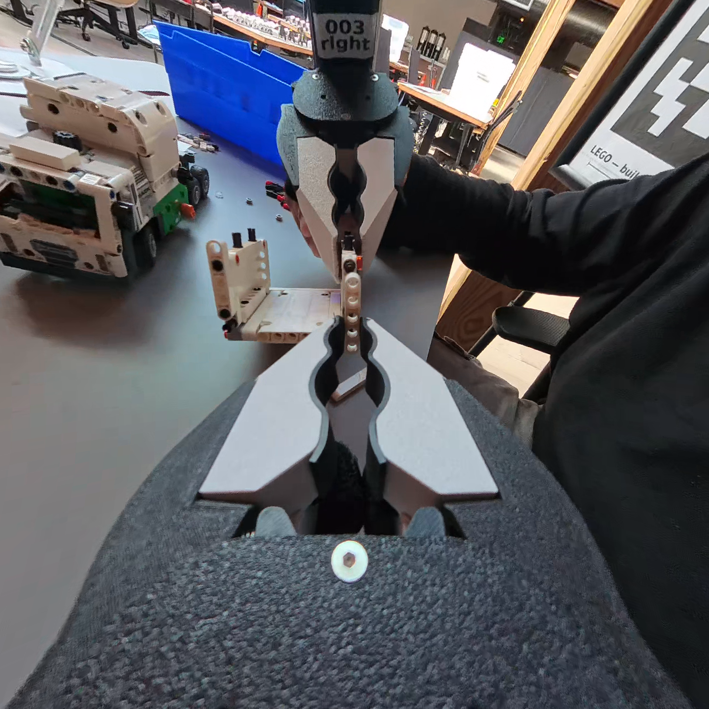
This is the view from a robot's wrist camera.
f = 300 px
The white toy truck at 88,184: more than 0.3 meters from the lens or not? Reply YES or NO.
NO
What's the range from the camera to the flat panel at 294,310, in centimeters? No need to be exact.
19 centimeters
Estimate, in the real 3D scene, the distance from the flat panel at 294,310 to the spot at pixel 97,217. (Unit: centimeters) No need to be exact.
13 centimeters
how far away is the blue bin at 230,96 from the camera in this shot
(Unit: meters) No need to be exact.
0.43 meters
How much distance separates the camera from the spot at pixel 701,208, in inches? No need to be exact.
11 inches
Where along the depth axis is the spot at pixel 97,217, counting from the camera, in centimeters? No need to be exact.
18 centimeters
